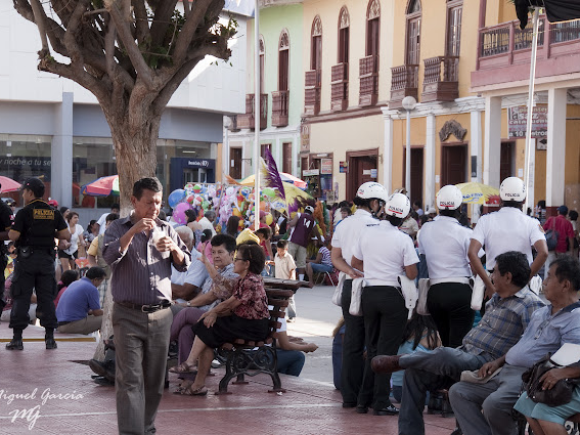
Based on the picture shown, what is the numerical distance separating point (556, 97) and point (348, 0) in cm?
1339

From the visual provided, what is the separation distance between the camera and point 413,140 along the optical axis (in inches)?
1388

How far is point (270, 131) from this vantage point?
44780 mm

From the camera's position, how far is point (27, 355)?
13.0 metres

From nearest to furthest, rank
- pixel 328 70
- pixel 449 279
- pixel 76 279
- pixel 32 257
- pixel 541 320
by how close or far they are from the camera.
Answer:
1. pixel 541 320
2. pixel 449 279
3. pixel 32 257
4. pixel 76 279
5. pixel 328 70

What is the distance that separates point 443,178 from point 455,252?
23729 mm

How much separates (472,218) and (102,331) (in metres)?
20.5

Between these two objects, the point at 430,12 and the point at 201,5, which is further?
the point at 430,12

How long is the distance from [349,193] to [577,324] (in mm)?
32215

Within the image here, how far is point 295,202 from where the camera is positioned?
2672 cm

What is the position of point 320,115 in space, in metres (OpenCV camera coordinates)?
(1.09, -3.65, 40.97)

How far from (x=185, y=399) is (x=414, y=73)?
25493 millimetres

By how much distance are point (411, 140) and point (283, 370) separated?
78.5 feet

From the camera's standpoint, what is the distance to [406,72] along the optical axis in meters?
34.8

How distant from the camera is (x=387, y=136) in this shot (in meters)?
36.5

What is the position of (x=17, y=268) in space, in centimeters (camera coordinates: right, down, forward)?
(-316, 59, 1335)

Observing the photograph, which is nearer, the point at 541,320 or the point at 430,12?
the point at 541,320

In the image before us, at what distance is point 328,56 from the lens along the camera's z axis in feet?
133

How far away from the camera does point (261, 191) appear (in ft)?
82.4

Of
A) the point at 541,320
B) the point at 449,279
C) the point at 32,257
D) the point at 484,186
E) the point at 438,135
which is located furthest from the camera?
the point at 438,135

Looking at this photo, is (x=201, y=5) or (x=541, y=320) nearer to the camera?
(x=541, y=320)

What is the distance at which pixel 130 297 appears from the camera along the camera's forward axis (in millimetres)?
7865

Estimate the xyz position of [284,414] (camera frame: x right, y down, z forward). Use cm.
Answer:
(-4, 166, 974)
